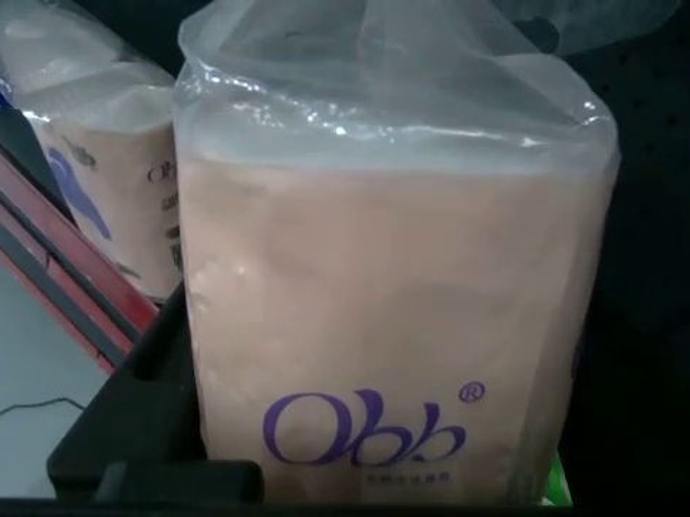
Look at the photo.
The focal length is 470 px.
(1) What is the true 3D distance from the spot at column 15, row 303 to the spot at column 48, row 376? In centimeters, please. Answer in a sentence.
Solution: The distance separating the spot at column 15, row 303 and the spot at column 48, row 376 is roughly 25.4cm.
(2) I'm wondering how far the spot at column 132, row 167 is from the spot at column 69, row 23. In centimeters, please. Answer in a sentence.
Solution: Measured point to point, the spot at column 69, row 23 and the spot at column 132, row 167 are 12.2cm apart.
(3) Measure the straight-line distance from the spot at column 141, row 273 to the spot at column 132, row 165. In centimeters, please. Answer in a sentence.
Solution: The distance of the spot at column 141, row 273 from the spot at column 132, row 165 is about 11.7cm.
(4) What's the distance from my viewpoint to the spot at column 132, row 165? In centimeters, please. Answer in a sentence.
Solution: As far as I can tell, the spot at column 132, row 165 is 29.7cm from the camera.
(5) Need depth of the spot at column 32, row 191 from the camera. In centimeters, please. Answer in a sentence.
Solution: Relative to the camera, the spot at column 32, row 191 sits at a depth of 50.1cm.
